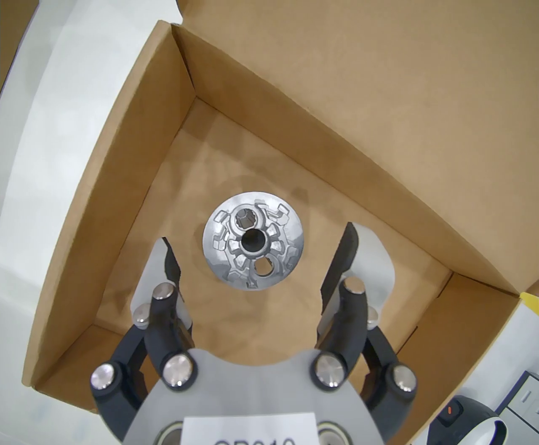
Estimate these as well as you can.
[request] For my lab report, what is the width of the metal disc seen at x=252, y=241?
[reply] approximately 5.5 centimetres
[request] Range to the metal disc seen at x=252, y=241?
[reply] approximately 11.2 centimetres
